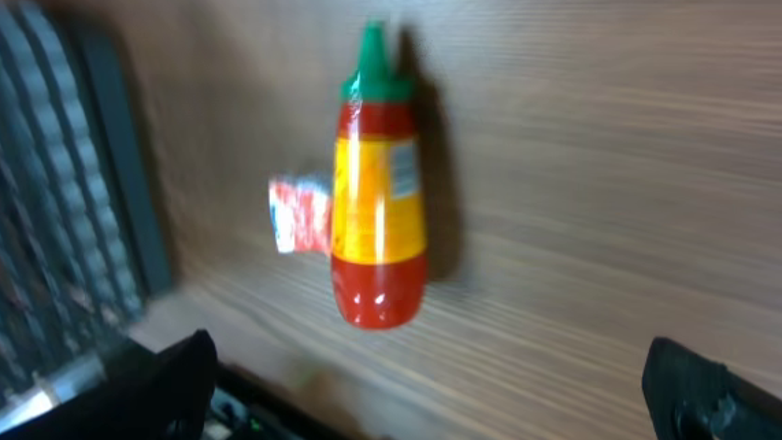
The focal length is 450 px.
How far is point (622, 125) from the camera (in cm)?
22.0
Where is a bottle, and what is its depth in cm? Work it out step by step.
Position in the image: (377, 236)
Edge pixels: (379, 23), (379, 328)
Span in pixels = 328 - 23 = 305 px
Real span: about 18.4 cm
Depth = focal length * real span / span in pixels = 450 * 18.4 / 305 = 27.1 cm
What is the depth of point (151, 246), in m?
0.505
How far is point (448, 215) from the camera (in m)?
0.293
